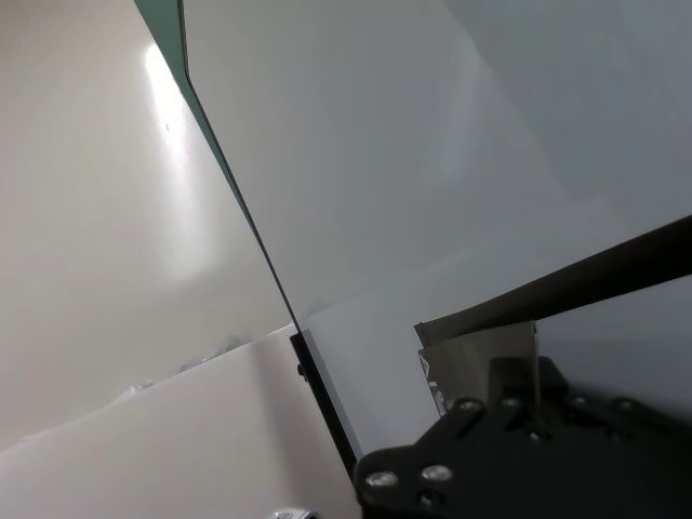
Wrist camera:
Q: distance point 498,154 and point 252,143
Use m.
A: about 0.46 metres
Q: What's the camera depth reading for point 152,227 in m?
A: about 1.29 metres
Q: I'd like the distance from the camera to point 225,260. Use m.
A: about 1.28 metres
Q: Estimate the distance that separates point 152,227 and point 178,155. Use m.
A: about 0.17 metres
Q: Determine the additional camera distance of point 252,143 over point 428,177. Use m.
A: about 0.36 metres
